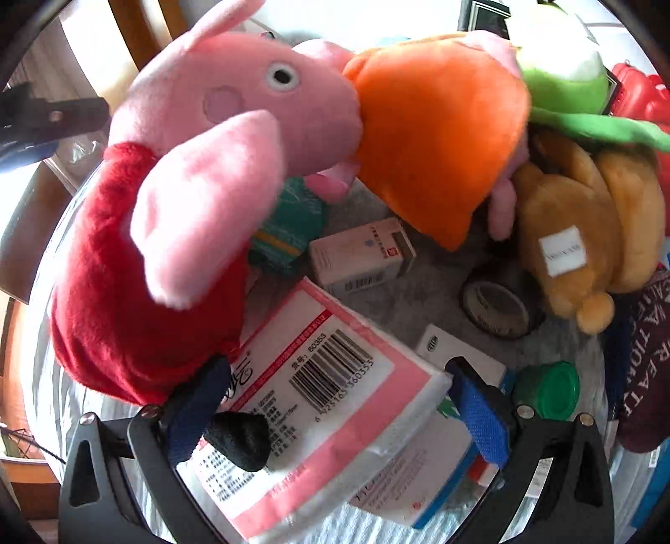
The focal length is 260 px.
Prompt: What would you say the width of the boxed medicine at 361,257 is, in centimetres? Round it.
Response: 4 cm

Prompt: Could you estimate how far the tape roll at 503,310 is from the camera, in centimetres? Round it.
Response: 15 cm

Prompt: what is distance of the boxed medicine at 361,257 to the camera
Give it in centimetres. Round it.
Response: 15 cm

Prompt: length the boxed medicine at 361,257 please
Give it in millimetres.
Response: 61 mm

